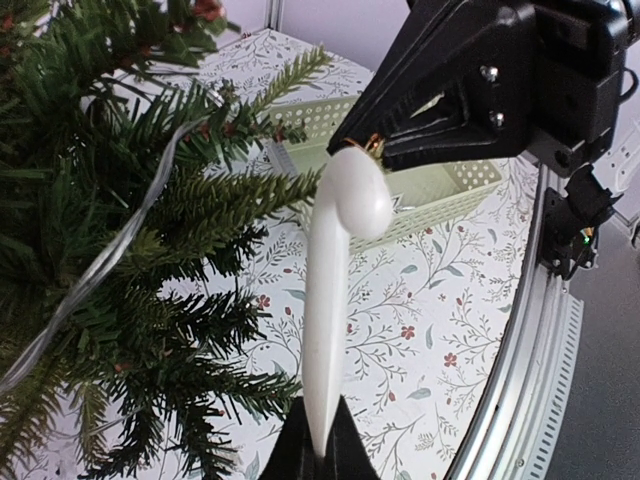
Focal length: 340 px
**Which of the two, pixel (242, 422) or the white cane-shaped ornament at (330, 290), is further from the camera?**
pixel (242, 422)

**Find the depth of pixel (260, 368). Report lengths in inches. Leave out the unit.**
12.9

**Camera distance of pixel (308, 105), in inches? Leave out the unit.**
17.7

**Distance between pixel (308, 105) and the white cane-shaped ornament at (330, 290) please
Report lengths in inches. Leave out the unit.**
16.5

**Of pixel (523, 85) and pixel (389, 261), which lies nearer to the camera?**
pixel (523, 85)

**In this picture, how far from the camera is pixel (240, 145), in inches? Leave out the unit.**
4.3

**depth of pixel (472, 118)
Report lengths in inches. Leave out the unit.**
4.9

